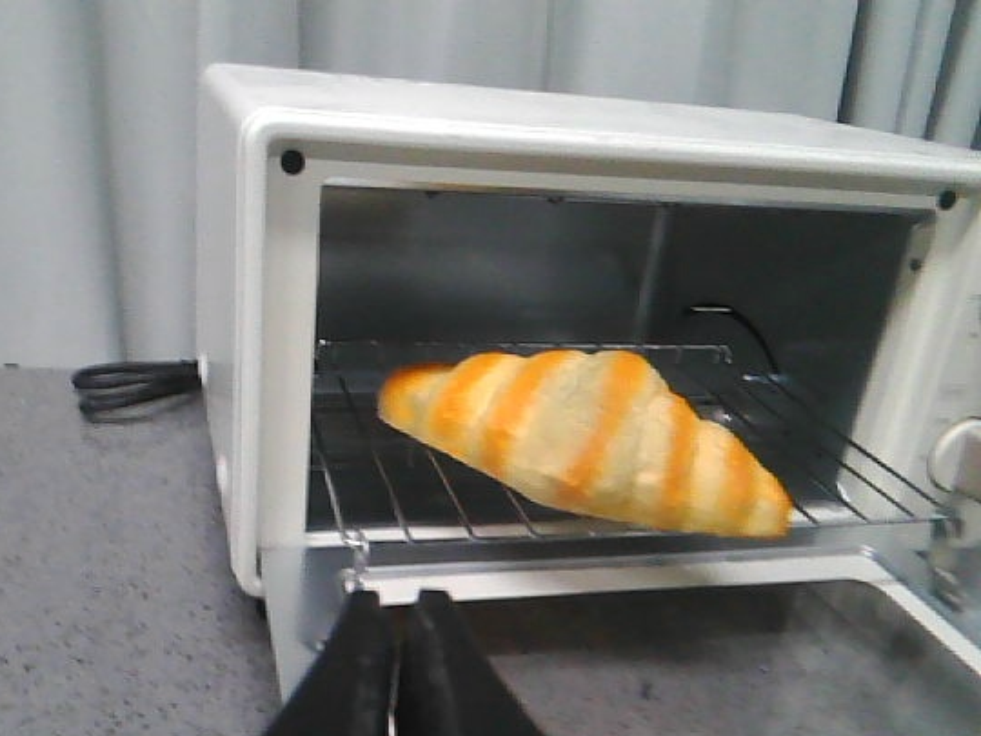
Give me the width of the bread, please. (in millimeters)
approximately 60 mm
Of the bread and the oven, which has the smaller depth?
the bread
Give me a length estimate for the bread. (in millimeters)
approximately 143 mm
